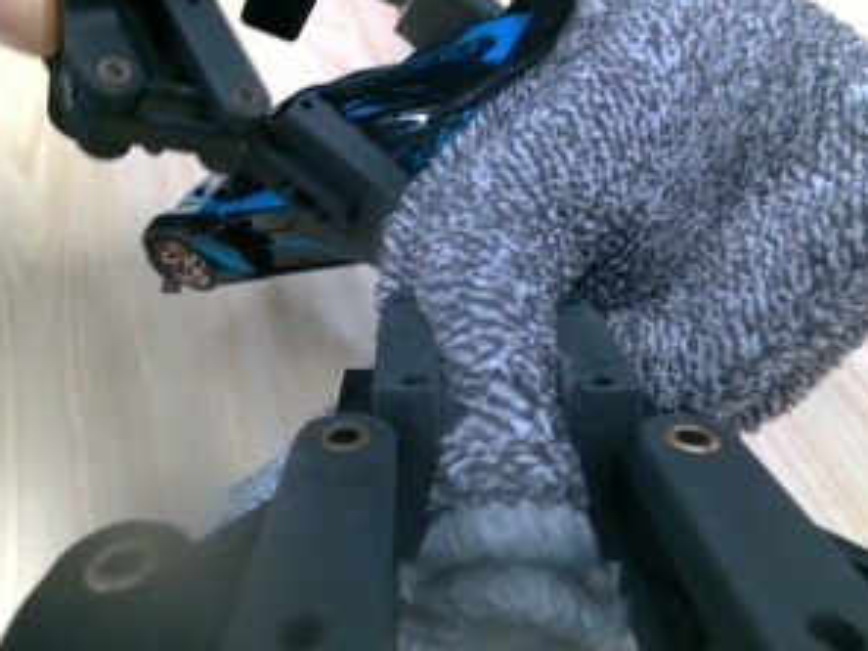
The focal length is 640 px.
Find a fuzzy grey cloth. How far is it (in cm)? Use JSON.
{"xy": [722, 174], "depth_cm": 9.9}
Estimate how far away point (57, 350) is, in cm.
25.0
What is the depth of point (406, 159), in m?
0.146
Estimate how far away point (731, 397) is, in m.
0.094
